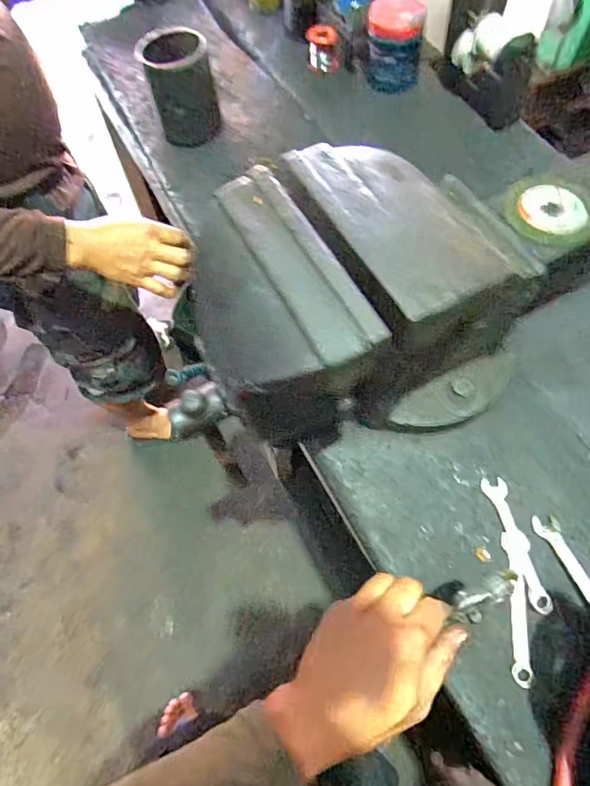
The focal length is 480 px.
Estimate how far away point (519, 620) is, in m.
0.496
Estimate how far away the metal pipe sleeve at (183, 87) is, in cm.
80.7
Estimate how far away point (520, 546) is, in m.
0.522
